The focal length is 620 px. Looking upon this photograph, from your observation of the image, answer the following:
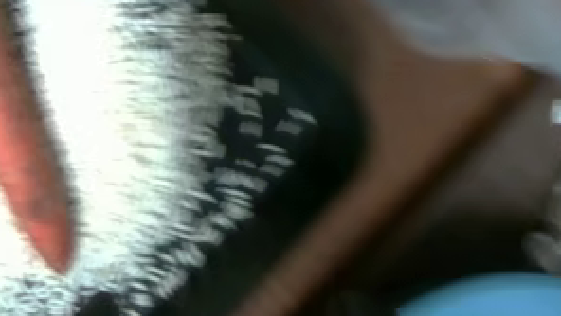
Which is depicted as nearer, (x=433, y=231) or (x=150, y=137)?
(x=150, y=137)

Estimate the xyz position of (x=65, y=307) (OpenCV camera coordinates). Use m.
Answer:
(-0.086, 0.060, 0.244)

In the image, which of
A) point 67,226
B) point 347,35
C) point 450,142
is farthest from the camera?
point 450,142

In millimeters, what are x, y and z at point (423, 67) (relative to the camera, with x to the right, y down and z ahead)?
(63, -41, 281)

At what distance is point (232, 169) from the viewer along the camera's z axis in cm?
25.9

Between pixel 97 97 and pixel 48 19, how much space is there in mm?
35

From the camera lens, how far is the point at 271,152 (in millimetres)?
263

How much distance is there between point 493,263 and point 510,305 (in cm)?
2.0

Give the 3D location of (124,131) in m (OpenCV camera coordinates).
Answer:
(-0.062, -0.011, 0.240)

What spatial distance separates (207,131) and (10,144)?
0.257 feet

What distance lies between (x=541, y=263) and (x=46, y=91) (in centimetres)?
24.1

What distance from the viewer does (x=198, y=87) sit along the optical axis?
0.248 metres

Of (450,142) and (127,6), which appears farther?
(450,142)

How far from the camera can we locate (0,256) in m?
0.232

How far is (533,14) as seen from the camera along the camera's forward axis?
0.295 m

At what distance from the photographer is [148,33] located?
0.238 m

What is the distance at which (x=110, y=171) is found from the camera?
24.1 cm

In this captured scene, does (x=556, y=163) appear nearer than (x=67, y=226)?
No

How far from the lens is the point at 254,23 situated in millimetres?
253

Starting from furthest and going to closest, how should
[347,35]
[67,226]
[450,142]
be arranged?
[450,142]
[347,35]
[67,226]

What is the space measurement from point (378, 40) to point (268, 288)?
118 mm

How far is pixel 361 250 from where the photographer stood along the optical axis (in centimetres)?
28.4

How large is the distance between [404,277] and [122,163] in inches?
5.47
